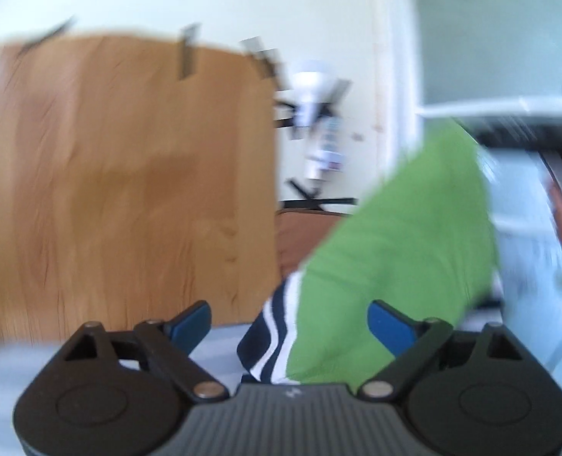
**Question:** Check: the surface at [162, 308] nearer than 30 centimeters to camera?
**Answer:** no

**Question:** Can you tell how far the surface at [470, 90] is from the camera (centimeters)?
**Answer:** 55.3 centimeters

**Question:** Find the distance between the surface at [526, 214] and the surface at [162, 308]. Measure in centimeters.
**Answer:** 77.3 centimeters

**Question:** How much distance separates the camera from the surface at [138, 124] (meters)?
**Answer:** 0.455 meters

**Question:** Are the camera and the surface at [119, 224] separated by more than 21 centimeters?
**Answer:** yes

